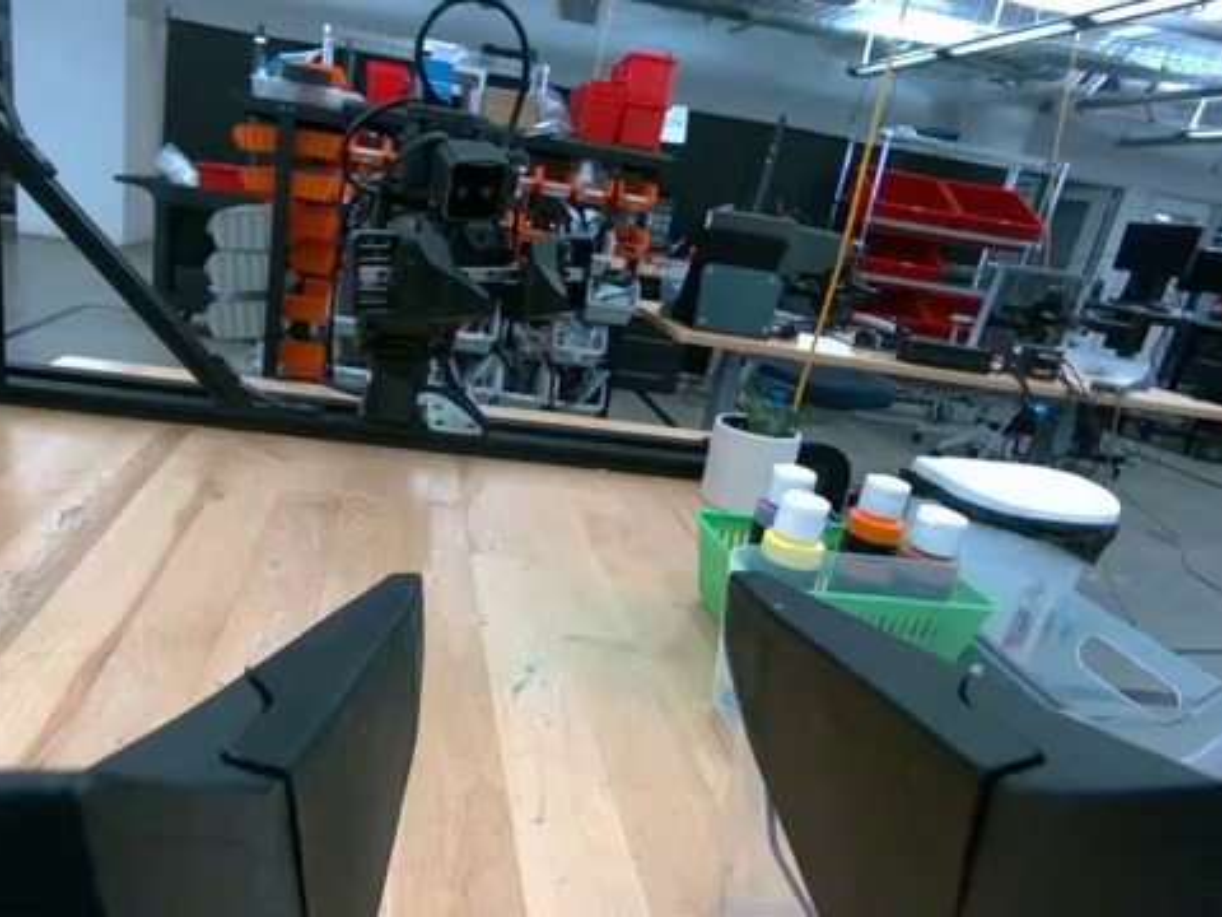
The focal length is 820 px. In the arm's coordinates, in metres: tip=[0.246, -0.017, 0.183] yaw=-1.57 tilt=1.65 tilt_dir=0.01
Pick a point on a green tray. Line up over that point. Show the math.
Green tray: pixel (938, 625)
Where the gripper would land: below the picture
Offset right in the picture ≈ 0.258 m
Offset up in the picture ≈ 0.315 m
Picture right, in the arm's axes = (cos(yaw), sin(yaw)) = (cos(-1.57), sin(-1.57)) = (0.001, -1.000)
Picture up, in the arm's axes = (-sin(yaw), cos(yaw)) = (1.000, 0.001)
Move = offset right · picture right + offset up · picture up = 0.258 · (0.001, -1.000) + 0.315 · (1.000, 0.001) = (0.315, -0.258) m
Goal = tip + move = (0.246, -0.017) + (0.315, -0.258) = (0.561, -0.275) m
Length of the move = √(0.315² + (-0.258)²) = 0.407 m
Lined up already (within 0.02 m)? 0.407 ≥ 0.02, so no
